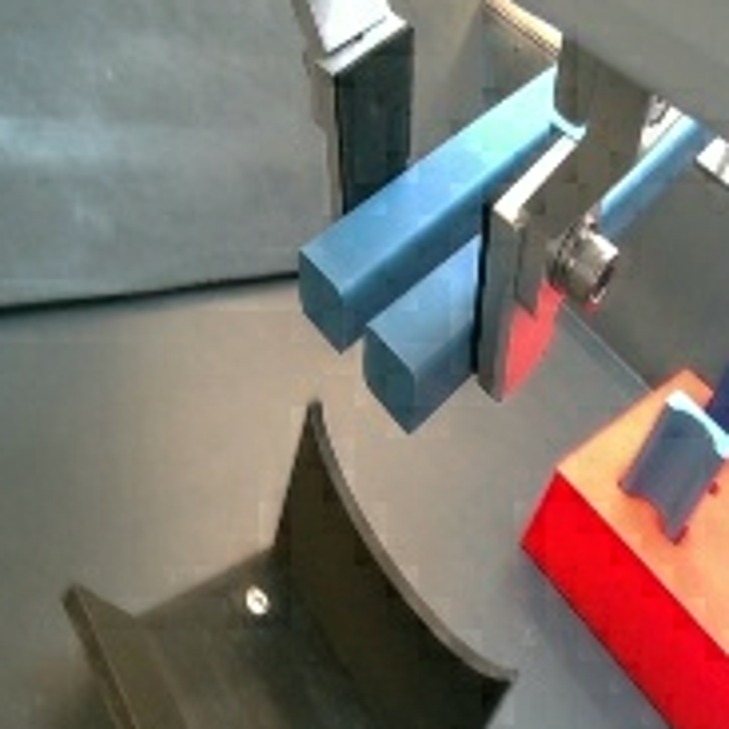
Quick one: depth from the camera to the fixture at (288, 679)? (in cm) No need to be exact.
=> 26 centimetres
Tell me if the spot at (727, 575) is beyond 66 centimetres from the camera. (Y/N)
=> N
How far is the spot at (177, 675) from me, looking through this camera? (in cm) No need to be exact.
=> 25 centimetres
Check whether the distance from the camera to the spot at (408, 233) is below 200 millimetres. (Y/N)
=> Y
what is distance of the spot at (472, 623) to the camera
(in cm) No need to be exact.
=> 32 centimetres
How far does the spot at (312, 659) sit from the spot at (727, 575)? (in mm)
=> 240 millimetres
